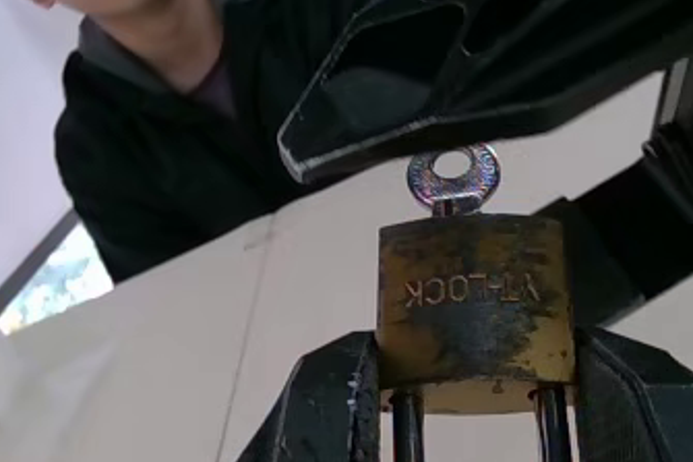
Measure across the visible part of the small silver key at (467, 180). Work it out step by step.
Actual span ~ 1.2 cm
Endpoints: (410, 189), (500, 176)
Span in the image = sqrt((500 - 410)**2 + (189 - 176)**2) = 91 px
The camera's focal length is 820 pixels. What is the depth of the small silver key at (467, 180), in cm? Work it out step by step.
Distance = focal length * actual span / span in the image = 820 * 1.2 / 91 = 10.8 cm
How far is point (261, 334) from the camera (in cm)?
54.6
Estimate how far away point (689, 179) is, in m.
0.144
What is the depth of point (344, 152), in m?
0.100
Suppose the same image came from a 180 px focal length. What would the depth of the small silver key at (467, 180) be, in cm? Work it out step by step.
Distance = focal length * actual span / span in the image = 180 * 1.2 / 91 = 2.4 cm
